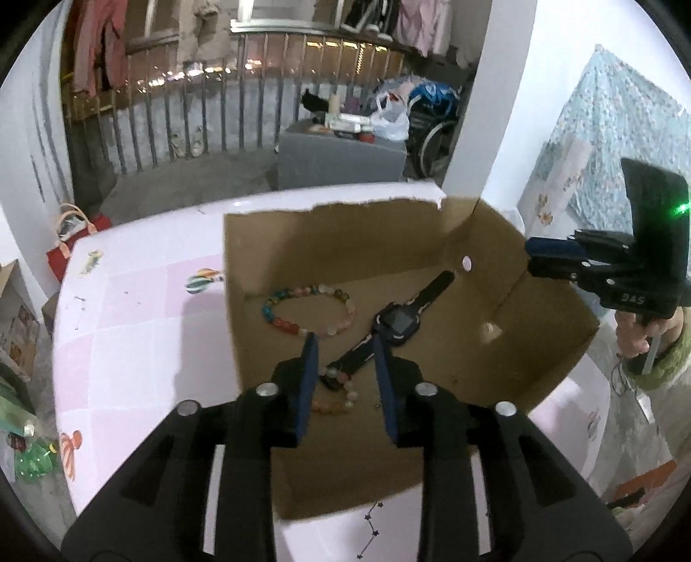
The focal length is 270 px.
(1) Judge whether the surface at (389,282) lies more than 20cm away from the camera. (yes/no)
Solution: Yes
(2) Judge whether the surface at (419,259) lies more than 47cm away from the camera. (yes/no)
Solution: No
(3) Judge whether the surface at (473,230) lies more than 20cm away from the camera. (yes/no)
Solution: Yes
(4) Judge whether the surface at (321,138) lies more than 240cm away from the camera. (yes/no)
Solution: No
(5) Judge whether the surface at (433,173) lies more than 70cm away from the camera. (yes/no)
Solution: Yes
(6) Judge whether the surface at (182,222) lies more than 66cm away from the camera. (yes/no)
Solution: No
